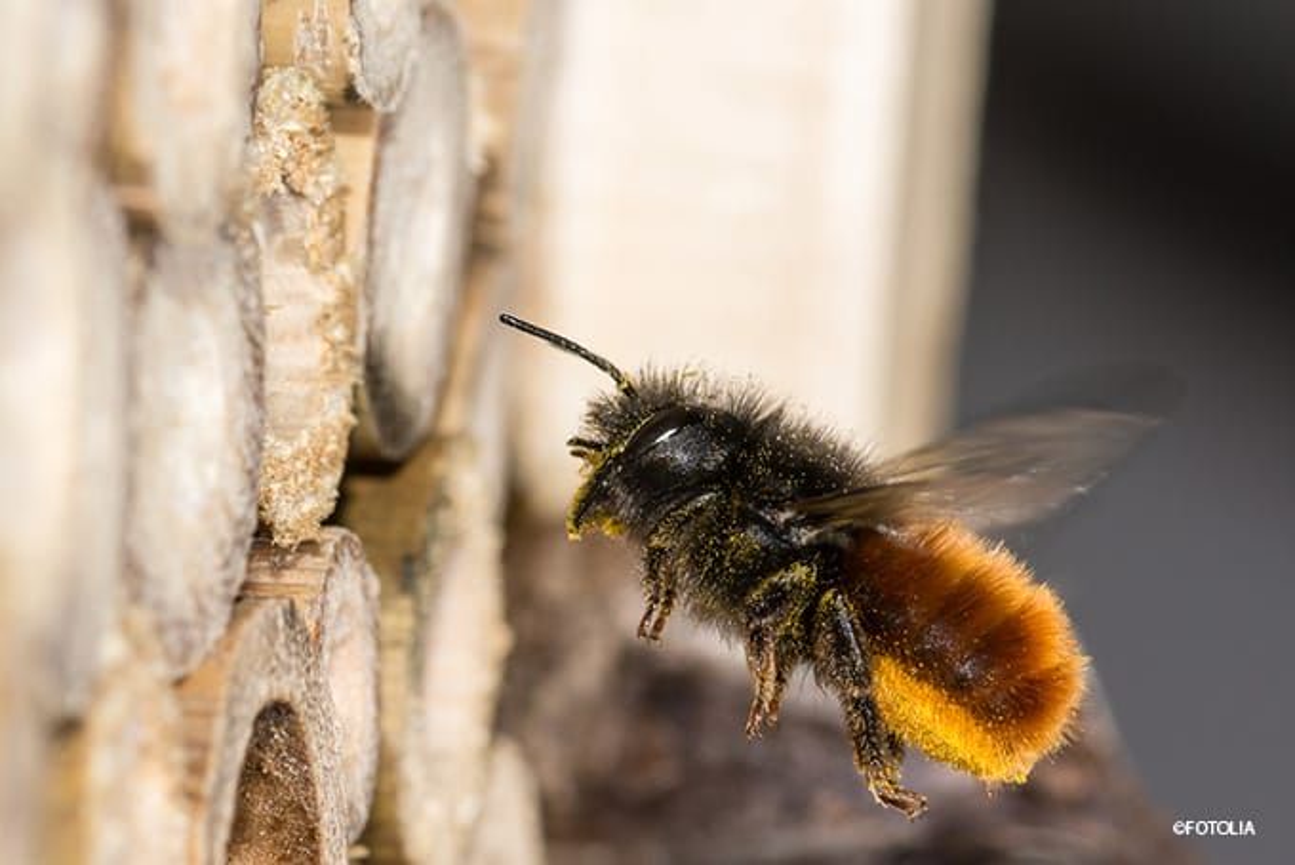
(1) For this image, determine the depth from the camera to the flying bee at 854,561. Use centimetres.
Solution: 6.5 cm
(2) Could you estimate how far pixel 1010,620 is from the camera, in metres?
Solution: 0.065 m
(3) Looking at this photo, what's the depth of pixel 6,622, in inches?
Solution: 1.9 in
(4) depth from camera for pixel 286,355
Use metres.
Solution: 0.061 m
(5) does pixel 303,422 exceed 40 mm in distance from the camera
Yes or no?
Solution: yes
